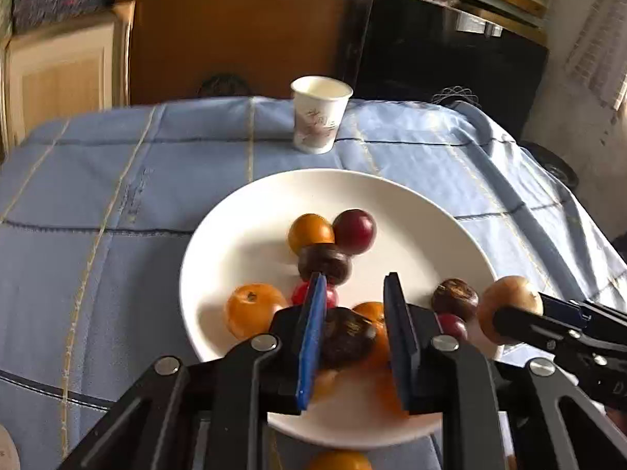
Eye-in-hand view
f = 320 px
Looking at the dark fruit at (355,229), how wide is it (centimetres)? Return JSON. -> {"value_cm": 3.6}
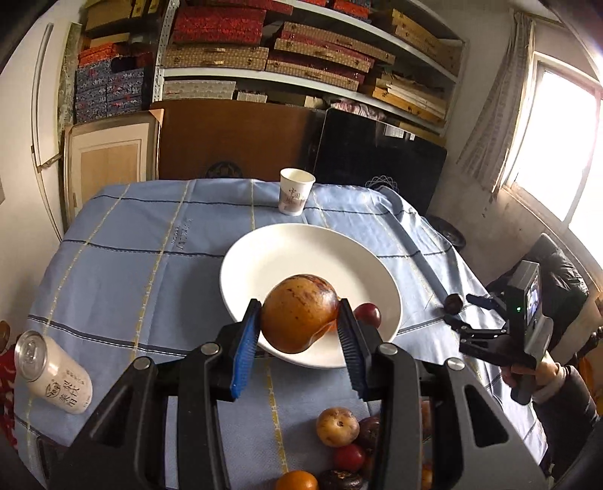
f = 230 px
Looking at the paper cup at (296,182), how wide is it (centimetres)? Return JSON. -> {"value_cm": 6.0}
